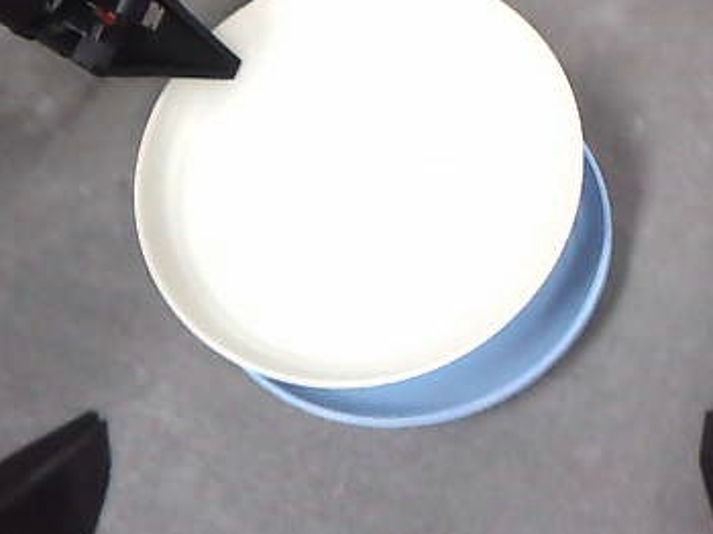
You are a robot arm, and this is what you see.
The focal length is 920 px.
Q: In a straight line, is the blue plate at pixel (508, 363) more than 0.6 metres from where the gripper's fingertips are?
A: no
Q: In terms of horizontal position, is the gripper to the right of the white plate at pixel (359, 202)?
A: yes
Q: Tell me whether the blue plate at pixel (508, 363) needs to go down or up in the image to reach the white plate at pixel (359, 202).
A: up
